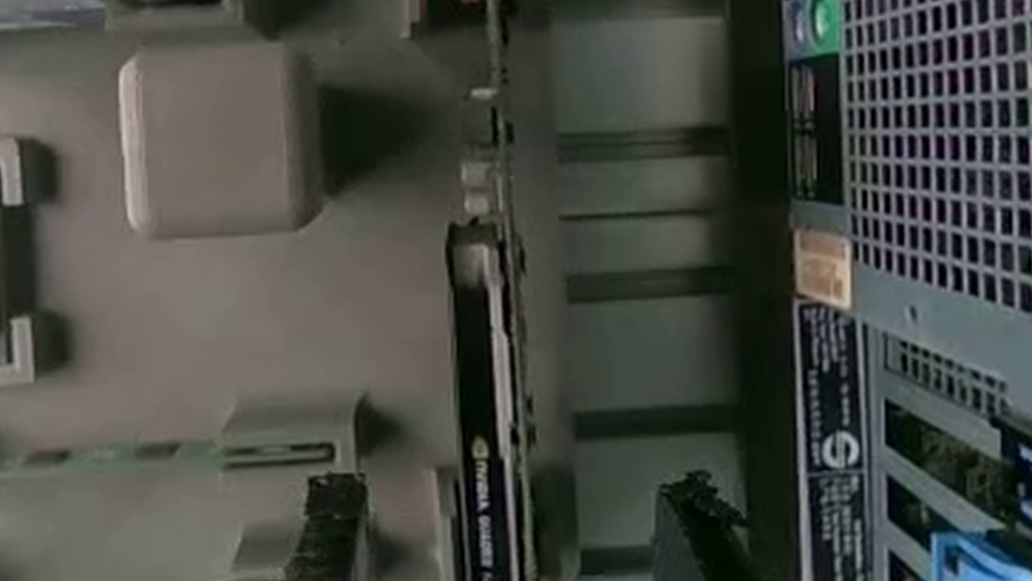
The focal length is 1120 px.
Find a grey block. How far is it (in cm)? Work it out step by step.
Location: (219, 120)
Edges: (122, 146), (315, 133)
Span in pixels = sqrt((315 - 122)^2 + (146 - 133)^2) = 193 px
Real span: about 2.9 cm
Depth = focal length * real span / span in pixels = 1120 * 2.9 / 193 = 16.8 cm
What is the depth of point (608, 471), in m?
0.32
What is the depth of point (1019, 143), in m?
0.19
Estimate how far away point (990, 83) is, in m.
0.20
